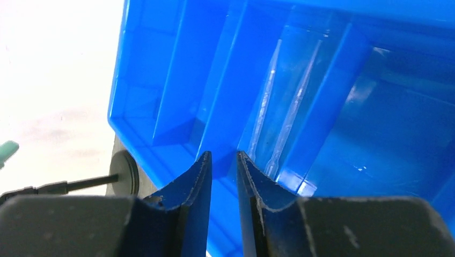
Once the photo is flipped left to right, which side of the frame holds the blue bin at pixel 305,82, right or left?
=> Left
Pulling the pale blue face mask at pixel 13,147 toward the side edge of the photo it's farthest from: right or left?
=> Right
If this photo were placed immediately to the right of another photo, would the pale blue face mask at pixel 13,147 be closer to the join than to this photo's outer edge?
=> Yes
